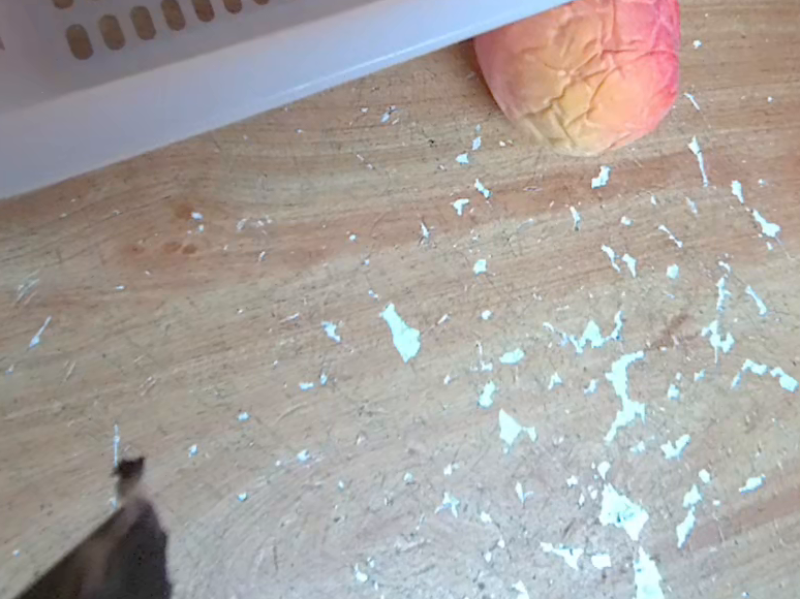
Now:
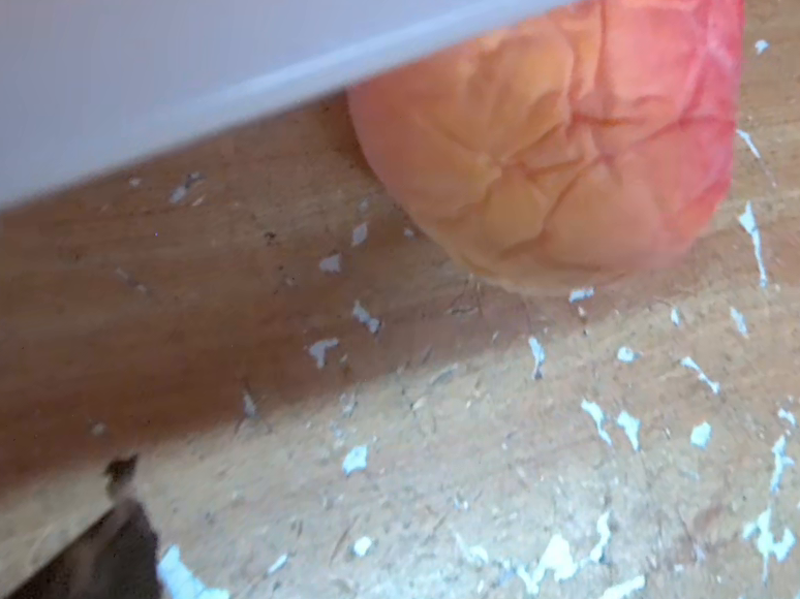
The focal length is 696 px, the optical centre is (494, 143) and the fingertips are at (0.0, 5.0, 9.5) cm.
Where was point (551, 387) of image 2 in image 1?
[584, 236]
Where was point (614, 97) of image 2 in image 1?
[620, 40]
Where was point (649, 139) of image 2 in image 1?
[637, 59]
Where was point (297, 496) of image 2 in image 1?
[451, 283]
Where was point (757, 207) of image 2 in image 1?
[699, 139]
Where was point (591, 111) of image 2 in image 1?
[611, 47]
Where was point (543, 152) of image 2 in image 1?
[589, 67]
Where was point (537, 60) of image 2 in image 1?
[585, 26]
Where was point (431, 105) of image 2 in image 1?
[535, 51]
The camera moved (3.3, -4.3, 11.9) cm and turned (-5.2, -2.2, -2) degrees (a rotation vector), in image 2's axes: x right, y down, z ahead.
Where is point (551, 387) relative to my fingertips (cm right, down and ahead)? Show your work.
In image 1: (584, 236)
Lens distortion: small
Without the rotation = (584, 236) rotated by (5.2, 2.2, 2) degrees = (608, 176)
Disparity in y = 176 - 387 = -211 px
Pixels from centre = 176 - 143 = 33 px
Depth = (focal length * move down - pixels from centre * move ahead) / disparity = (696 * (-4.3) - 33 * 11.9) / (-211) = (-2992.8 - 392.7) / (-211) = -3385.5 / (-211) = 16.0 cm
Right of the camera: about 1.3 cm
Down from the camera: about 5.3 cm
Offset = (right, down, depth) - fingertips = (1.3, 5.3, 16.0) - (0.0, 5.0, 9.5) = (1.3, 0.3, 6.5) cm
Between the fingers? no
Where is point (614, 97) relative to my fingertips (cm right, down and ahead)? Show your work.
In image 1: (620, 40)
Lens distortion: small, but non-square pixels can throw off triangulation
Depth by eye: about 10.0 cm
Right of the camera = (x - centre x) * depth / focal length = (614 - 494) * 10.0 / 696 = 1.7 cm
Down from the camera = (y - centre y) * depth / focal length = (97 - 143) * 10.0 / 696 = -0.7 cm
Offset = (right, down, depth) - fingertips = (1.7, -0.7, 10.0) - (0.0, 5.0, 9.5) = (1.7, -5.7, 0.5) cm
Between the fingers? no
